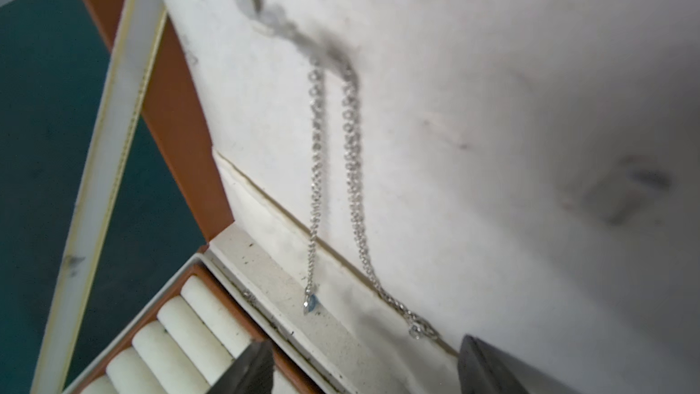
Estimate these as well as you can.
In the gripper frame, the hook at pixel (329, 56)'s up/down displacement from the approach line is 8 centimetres up.
